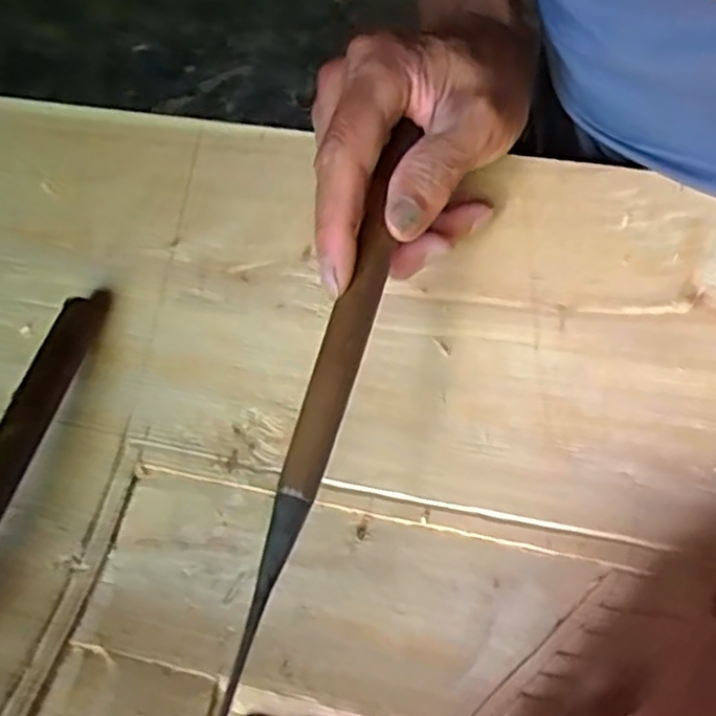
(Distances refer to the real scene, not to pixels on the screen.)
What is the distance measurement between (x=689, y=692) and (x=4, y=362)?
32.6cm

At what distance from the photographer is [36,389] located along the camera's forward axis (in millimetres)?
323

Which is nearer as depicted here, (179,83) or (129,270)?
(129,270)

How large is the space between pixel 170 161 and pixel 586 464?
0.259 m

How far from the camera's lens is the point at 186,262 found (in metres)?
0.363

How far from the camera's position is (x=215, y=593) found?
0.948ft

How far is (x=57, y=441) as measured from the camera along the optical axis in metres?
0.333

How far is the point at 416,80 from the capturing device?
0.935ft

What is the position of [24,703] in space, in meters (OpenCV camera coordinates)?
(-0.121, 0.126, 0.264)

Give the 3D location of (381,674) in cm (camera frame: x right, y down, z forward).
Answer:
(0.9, 11.8, 26.3)

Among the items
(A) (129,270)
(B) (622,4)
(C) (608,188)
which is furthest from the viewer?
(A) (129,270)

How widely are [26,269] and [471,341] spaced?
0.228m

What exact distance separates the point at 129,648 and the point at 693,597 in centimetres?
21.7

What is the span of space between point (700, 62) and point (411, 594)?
233mm

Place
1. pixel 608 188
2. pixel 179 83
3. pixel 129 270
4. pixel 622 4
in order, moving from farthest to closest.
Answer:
pixel 179 83 > pixel 129 270 > pixel 608 188 > pixel 622 4

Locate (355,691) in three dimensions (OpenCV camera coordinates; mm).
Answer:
(-1, 123, 261)

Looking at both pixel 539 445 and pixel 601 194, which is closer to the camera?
pixel 539 445

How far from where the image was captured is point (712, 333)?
30.4 cm

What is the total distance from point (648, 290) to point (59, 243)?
28.9 cm

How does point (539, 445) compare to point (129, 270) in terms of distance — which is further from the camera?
point (129, 270)

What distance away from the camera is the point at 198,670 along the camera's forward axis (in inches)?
10.62

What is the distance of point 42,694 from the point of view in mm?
267

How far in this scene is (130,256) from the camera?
1.220 ft
